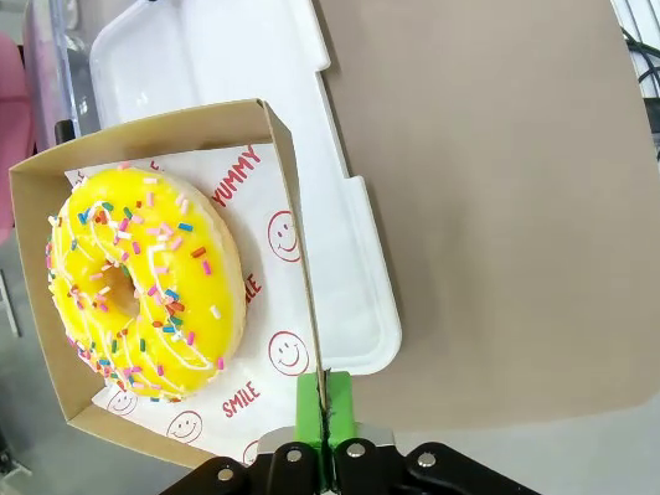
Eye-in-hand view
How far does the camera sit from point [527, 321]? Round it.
Roughly 14 inches.
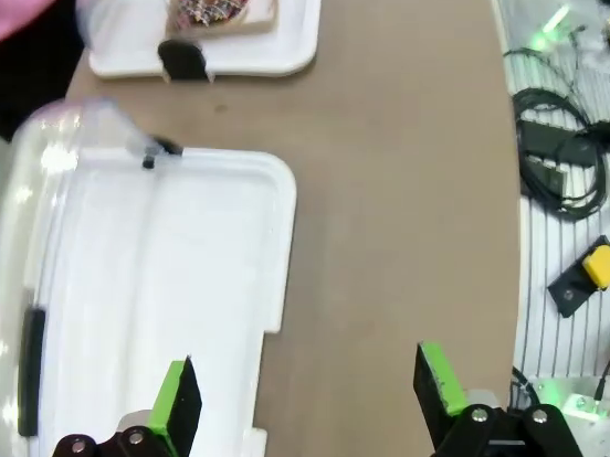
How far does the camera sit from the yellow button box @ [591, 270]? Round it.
Roughly 20 inches.
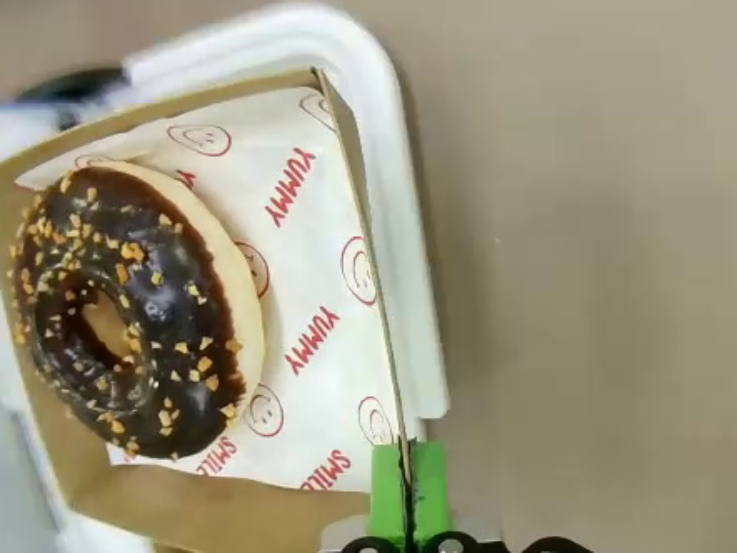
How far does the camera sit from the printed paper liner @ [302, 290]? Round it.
Roughly 7 inches.
